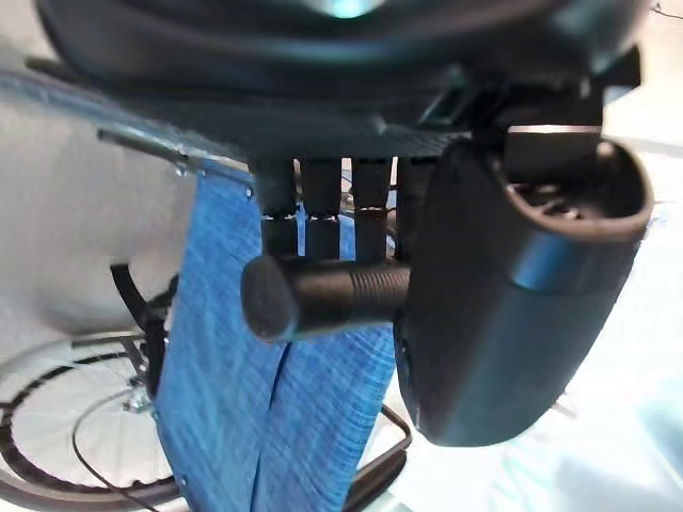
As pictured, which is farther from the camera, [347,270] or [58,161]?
[58,161]

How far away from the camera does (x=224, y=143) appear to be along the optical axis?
7.2 centimetres

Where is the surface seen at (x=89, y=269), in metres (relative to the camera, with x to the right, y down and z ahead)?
(-0.568, 0.004, 0.687)

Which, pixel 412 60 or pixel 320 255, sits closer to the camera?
pixel 412 60

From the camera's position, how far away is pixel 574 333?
55 mm

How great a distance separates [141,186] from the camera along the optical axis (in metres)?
0.705

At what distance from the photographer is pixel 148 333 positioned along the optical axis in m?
0.715

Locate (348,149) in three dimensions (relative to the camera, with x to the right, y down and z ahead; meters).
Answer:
(-0.002, -0.029, 0.080)

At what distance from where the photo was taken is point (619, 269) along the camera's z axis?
51 mm

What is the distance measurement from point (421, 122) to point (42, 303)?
87.5 cm

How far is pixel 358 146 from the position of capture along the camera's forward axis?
0.256 ft

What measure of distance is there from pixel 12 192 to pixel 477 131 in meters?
0.808

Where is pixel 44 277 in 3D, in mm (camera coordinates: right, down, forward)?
(-615, 20, 635)

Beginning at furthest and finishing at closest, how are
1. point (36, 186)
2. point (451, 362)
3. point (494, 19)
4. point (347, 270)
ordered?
point (36, 186)
point (347, 270)
point (451, 362)
point (494, 19)

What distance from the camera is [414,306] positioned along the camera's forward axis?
0.073 meters

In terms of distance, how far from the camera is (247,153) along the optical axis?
0.080 meters

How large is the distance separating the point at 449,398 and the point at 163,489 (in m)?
0.632

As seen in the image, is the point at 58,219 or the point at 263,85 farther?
the point at 58,219

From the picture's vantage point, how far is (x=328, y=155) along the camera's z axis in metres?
0.086

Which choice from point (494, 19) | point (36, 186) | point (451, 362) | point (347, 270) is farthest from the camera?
point (36, 186)

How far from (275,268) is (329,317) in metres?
0.023

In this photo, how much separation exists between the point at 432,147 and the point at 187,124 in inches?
2.01
